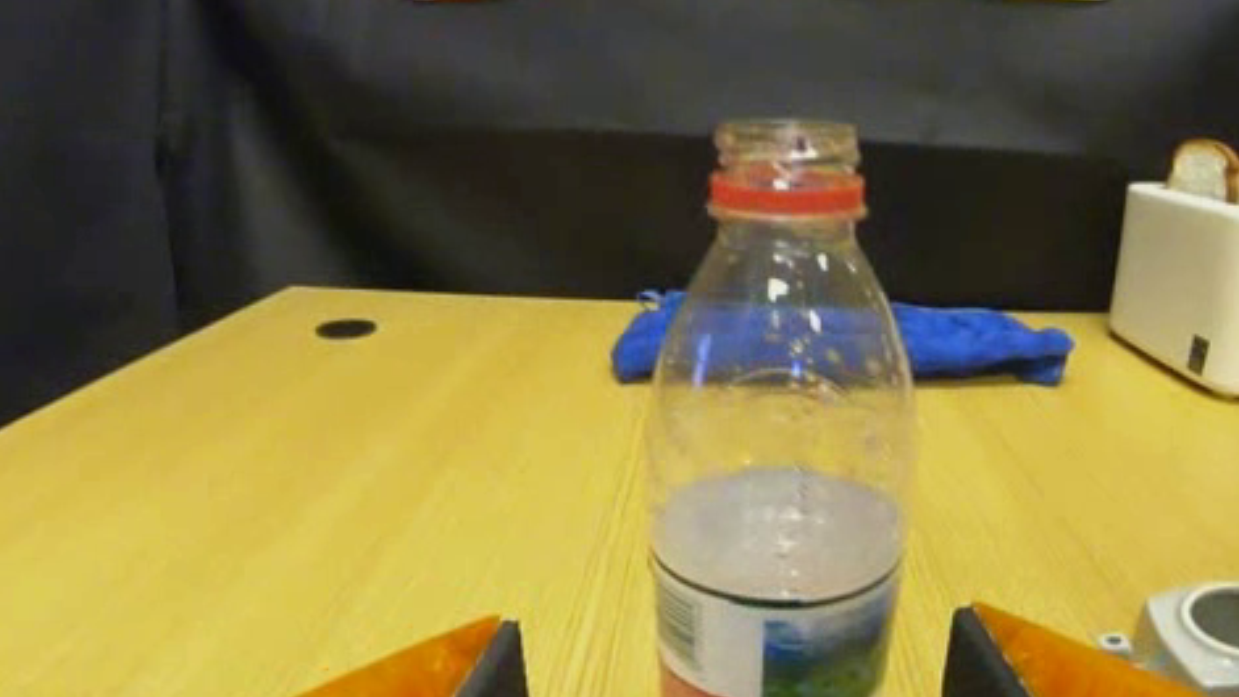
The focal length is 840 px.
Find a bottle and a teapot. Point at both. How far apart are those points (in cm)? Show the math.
Bottle: at (779, 508), depth ≈ 15.8 cm
Teapot: at (1237, 640), depth ≈ 19.9 cm
Gap in the image plane ≈ 15.7 cm
Depth gap = 19.9 − 15.8 = 4.1 cm
Straight-line distance = √(gap in the image plane² + depth gap²) = √(15.7² + 4.1²) = 16.2 cm
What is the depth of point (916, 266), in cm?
74.9
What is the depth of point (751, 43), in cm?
72.0
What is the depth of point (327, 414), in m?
0.469
